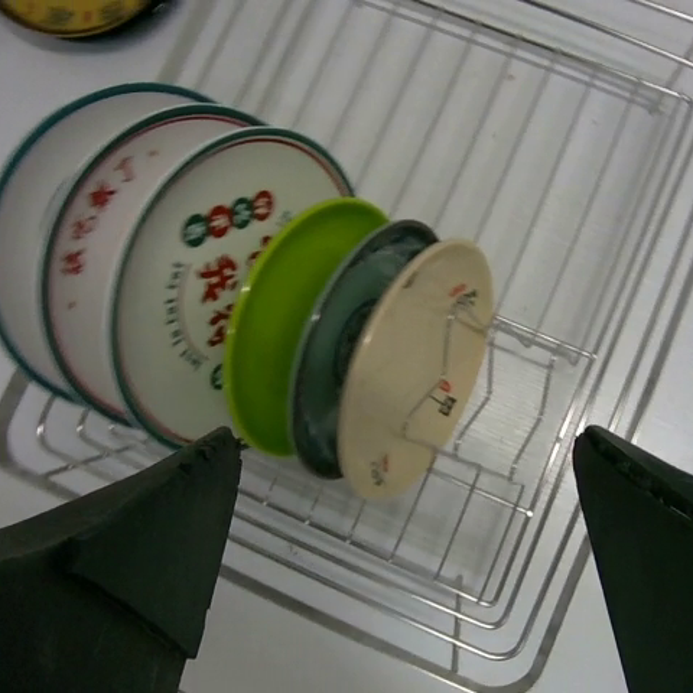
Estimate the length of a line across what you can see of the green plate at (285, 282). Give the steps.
Actual size ≈ 12.5 cm
Edges: (240, 435), (336, 200)
Size in the image = √((336 − 240)² + (435 − 200)²) = 254 px
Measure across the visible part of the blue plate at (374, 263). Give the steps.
Actual size ≈ 12.4 cm
Edges: (300, 458), (397, 221)
Size in the image = √((397 − 300)² + (458 − 221)²) = 256 px
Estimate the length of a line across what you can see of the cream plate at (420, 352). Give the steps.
Actual size ≈ 14.2 cm
Edges: (361, 496), (467, 241)
Size in the image = √((467 − 361)² + (496 − 241)²) = 276 px
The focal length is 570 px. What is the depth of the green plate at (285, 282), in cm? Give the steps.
Depth = focal length × actual size / size in the image = 570 × 12.5 / 254 = 28.1 cm
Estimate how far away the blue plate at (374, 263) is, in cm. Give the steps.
Depth = focal length × actual size / size in the image = 570 × 12.4 / 256 = 27.6 cm
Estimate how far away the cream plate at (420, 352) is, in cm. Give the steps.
Depth = focal length × actual size / size in the image = 570 × 14.2 / 276 = 29.3 cm
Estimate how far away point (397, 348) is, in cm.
27.7
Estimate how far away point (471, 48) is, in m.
0.416
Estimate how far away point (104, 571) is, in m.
0.083
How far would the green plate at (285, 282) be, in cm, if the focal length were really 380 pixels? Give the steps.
Depth = focal length × actual size / size in the image = 380 × 12.5 / 254 = 18.7 cm
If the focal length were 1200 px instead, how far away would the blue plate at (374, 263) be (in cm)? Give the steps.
Depth = focal length × actual size / size in the image = 1200 × 12.4 / 256 = 58.1 cm
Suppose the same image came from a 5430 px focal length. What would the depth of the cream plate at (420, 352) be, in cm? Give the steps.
Depth = focal length × actual size / size in the image = 5430 × 14.2 / 276 = 279.4 cm
